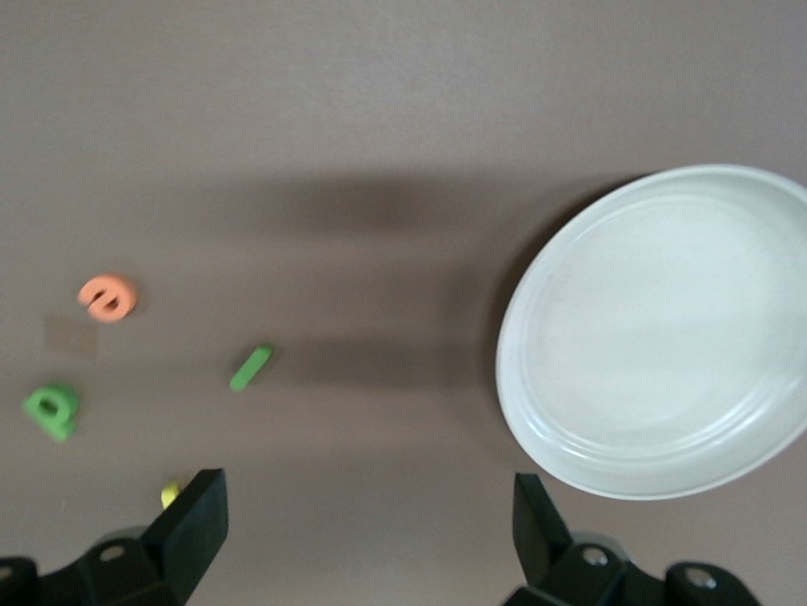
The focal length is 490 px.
offset from gripper axis to the beige plate at [511, 366] (meters):
right: 0.07 / up: 0.01
end effector advance needed to reach the beige plate at [511, 366] (meters):
0.11
